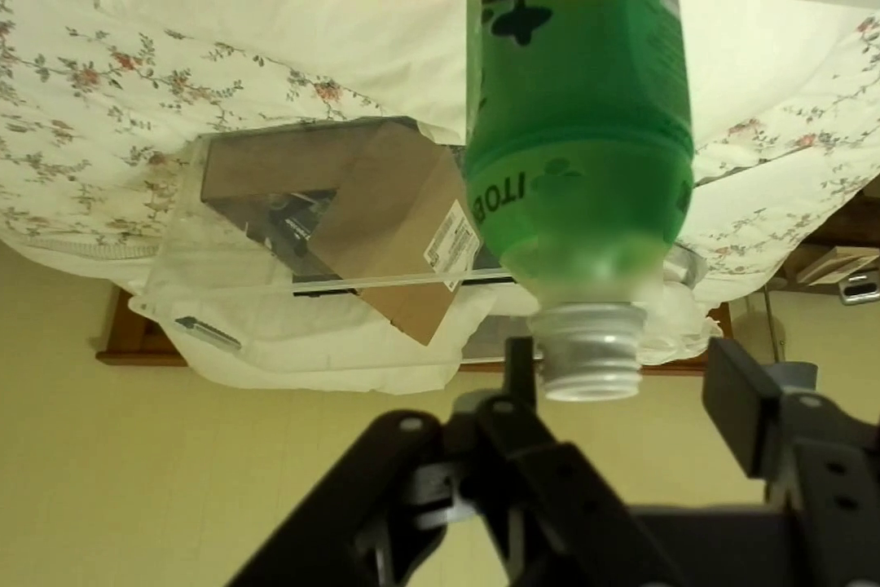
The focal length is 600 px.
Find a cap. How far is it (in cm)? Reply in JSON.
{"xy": [590, 350], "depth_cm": 14.6}
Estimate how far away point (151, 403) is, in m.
1.391
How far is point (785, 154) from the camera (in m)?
0.887
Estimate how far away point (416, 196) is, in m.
0.765
